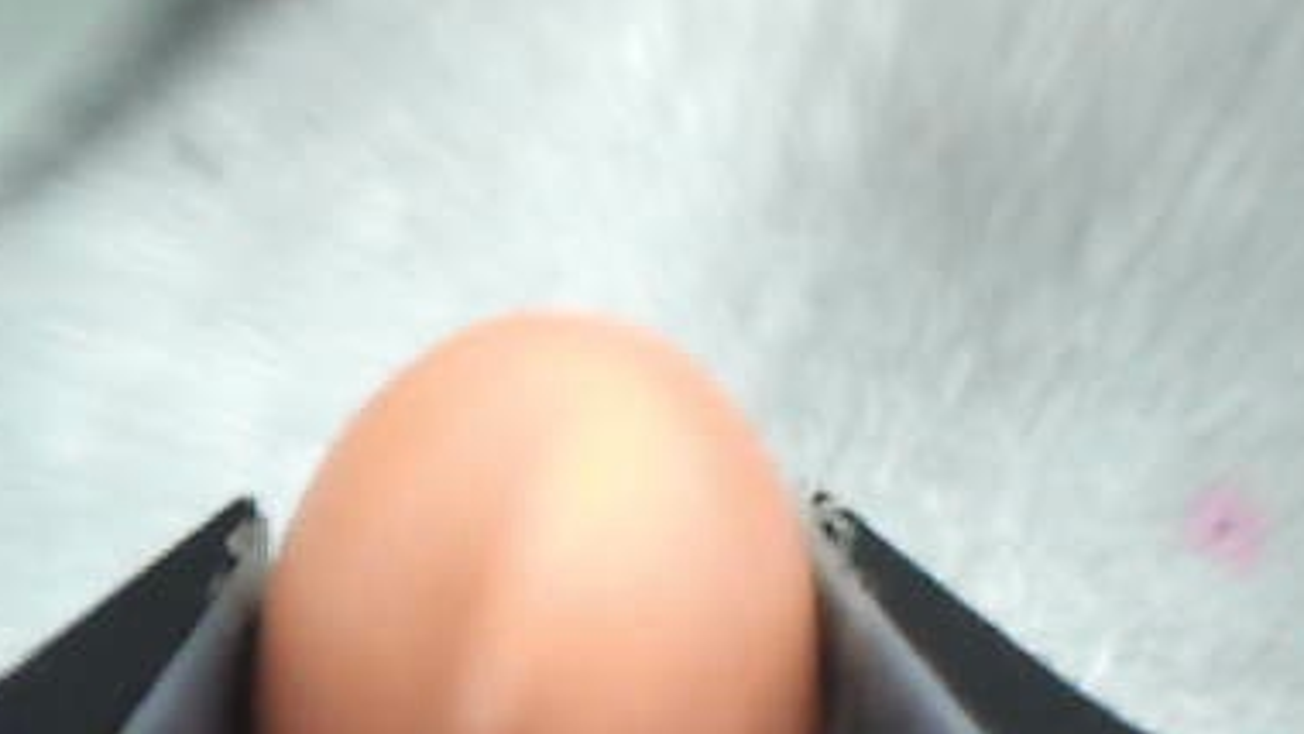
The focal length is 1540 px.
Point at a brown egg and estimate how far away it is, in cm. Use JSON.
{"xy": [537, 629], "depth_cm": 9.7}
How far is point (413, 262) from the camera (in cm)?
23.1
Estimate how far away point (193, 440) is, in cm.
23.3
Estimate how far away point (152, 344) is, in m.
0.234
